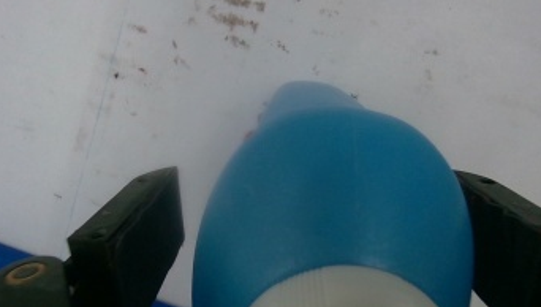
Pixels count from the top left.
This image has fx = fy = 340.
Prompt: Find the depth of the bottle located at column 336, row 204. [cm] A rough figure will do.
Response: about 7 centimetres

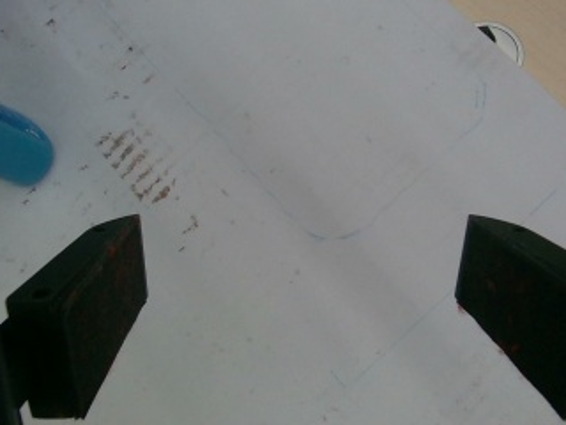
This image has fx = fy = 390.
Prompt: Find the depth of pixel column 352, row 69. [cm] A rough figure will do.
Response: about 31 centimetres

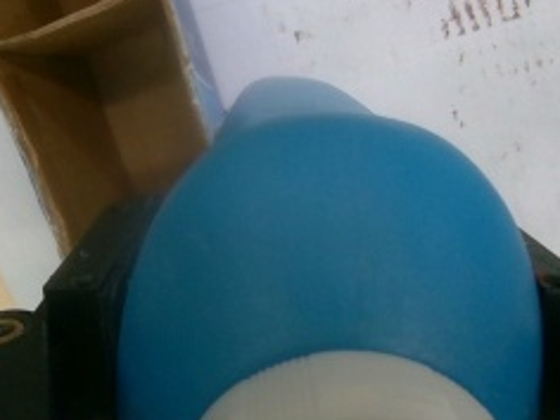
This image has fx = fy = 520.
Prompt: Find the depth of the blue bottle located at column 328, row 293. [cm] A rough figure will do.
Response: about 7 centimetres

